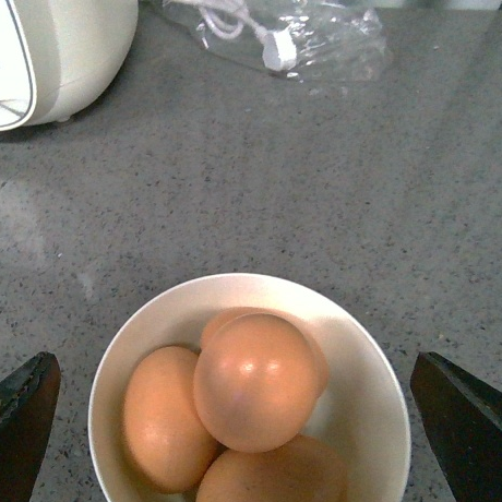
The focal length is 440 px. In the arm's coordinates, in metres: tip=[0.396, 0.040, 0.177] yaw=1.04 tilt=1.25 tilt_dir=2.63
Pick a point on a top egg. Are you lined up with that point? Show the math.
Top egg: pixel (259, 382)
Spot straight below the gripper: (222, 448)
Gap right in the image ≈ 0.012 m
Gap up in the image ≈ 0.012 m
Image right, in the arm's axes = (cos(yaw), sin(yaw)) = (cos(1.04), sin(1.04)) = (0.506, 0.862)
Image up, in the arm's axes = (-sin(yaw), cos(yaw)) = (-0.862, 0.506)
Move = gap right × image right + gap up × image up = 0.012 × (0.506, 0.862) + 0.012 × (-0.862, 0.506) = (-0.004, 0.016) m
Target = tip + move = (0.396, 0.040) + (-0.004, 0.016) = (0.392, 0.056) m
Distance to move = √((-0.004)² + 0.016²) = 0.016 m
Lined up (within 0.02 m)? 0.016 < 0.02, so yes
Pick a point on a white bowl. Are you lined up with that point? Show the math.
White bowl: pixel (381, 408)
Spot straight below the gripper: (222, 448)
Gap right in the image ≈ 0.061 m
Gap up in the image ≈ 0.018 m
Image right, in the arm's axes = (cos(yaw), sin(yaw)) = (cos(1.04), sin(1.04)) = (0.506, 0.862)
Image up, in the arm's axes = (-sin(yaw), cos(yaw)) = (-0.862, 0.506)
Move = gap right × image right + gap up × image up = 0.061 × (0.506, 0.862) + 0.018 × (-0.862, 0.506) = (0.015, 0.062) m
Target = tip + move = (0.396, 0.040) + (0.015, 0.062) = (0.411, 0.102) m
Distance to move = √(0.015² + 0.062²) = 0.064 m
Lined up (within 0.02 m)? 0.064 ≥ 0.02, so no
